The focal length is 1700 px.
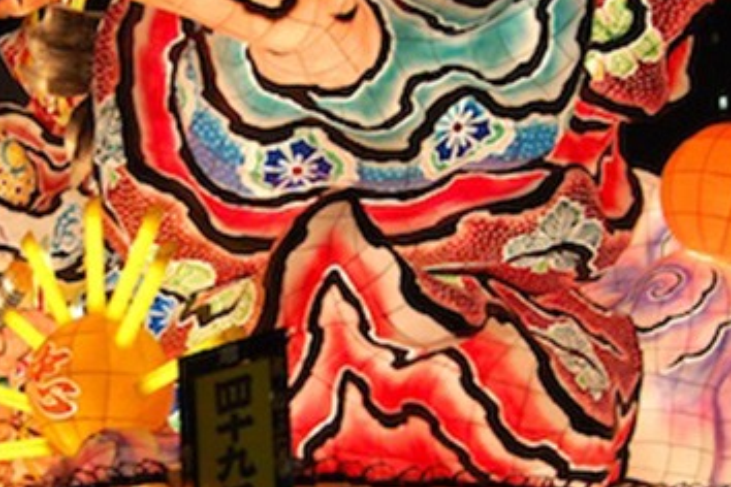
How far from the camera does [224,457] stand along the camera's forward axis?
8.61 m

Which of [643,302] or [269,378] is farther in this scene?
[643,302]

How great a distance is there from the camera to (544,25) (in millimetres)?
12535

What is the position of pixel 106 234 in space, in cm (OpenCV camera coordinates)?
(-190, -7, 1237)

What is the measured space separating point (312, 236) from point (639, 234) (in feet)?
14.0

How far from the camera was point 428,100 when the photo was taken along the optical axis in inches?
481

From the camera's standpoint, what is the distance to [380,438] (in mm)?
10503

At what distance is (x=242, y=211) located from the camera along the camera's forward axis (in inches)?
471

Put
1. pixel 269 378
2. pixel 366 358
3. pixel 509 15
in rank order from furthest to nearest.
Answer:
pixel 509 15
pixel 366 358
pixel 269 378

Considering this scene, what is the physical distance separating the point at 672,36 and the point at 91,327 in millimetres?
5493

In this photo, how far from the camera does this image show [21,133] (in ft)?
45.2

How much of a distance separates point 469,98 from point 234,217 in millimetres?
1894

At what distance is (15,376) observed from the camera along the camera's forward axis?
39.8ft

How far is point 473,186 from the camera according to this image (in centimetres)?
1223

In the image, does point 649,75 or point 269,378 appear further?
point 649,75

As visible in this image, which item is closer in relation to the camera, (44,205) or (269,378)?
(269,378)

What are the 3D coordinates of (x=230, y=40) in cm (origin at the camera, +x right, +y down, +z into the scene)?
(-96, -144, 1206)

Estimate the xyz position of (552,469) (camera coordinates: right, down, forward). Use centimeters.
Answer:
(120, 146, 1099)

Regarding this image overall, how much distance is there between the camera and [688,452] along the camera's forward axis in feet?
42.7

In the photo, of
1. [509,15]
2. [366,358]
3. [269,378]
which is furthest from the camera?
[509,15]

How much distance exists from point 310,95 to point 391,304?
6.51 feet

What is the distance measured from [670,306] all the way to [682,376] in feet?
1.94

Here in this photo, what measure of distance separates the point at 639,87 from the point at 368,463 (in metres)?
4.80
